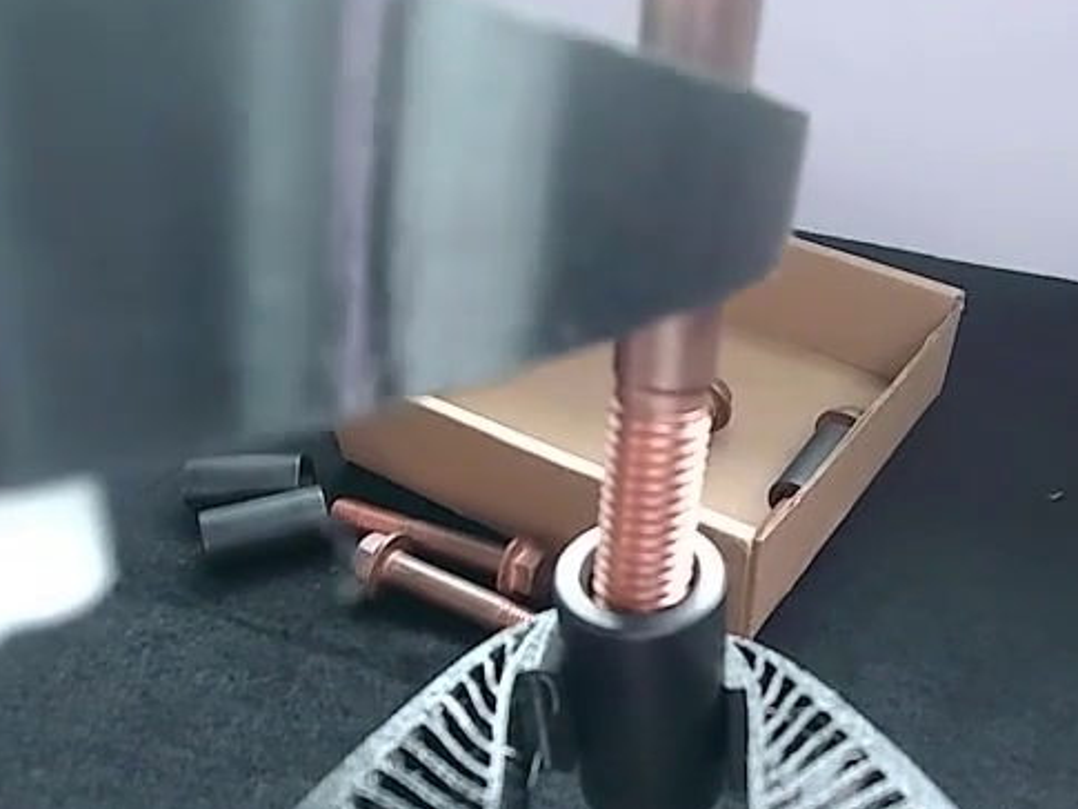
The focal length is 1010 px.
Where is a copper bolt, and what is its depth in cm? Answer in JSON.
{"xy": [381, 558], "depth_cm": 28.2}
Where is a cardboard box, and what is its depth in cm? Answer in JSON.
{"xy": [841, 330], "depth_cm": 38.1}
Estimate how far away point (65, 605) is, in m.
0.293
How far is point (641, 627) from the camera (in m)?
0.109
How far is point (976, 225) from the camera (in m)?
0.457
